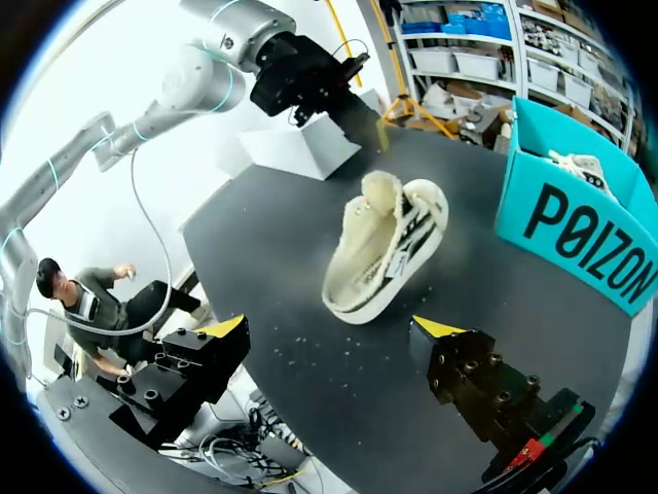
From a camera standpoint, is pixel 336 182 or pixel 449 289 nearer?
pixel 449 289

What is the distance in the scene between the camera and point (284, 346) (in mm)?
291

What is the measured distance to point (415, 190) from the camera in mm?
280

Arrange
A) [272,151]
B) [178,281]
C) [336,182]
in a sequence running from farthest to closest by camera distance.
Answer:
1. [178,281]
2. [272,151]
3. [336,182]

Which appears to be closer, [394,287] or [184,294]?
[394,287]

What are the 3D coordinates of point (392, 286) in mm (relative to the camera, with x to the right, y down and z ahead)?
(75, 50, 253)

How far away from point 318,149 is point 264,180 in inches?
9.34

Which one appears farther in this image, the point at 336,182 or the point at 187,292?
the point at 187,292

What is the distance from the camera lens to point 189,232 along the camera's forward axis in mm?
626

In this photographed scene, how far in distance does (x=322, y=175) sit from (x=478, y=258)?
0.38 meters

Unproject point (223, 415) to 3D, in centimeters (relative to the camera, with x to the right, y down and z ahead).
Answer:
(-47.1, 74.9, 64.9)

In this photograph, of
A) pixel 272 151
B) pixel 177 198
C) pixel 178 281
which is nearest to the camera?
pixel 272 151

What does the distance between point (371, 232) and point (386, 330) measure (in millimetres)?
133

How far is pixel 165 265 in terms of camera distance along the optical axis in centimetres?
133.8

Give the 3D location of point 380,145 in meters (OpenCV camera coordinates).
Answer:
(0.058, -0.115, 0.229)

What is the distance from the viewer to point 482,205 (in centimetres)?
31.7

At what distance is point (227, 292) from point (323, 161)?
35.9 cm

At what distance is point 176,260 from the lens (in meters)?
1.40

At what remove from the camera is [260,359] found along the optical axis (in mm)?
287

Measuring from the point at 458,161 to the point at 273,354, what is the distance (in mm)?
526

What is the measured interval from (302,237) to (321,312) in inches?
6.33

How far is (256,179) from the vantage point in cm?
64.8

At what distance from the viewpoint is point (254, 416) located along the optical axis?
0.74 metres
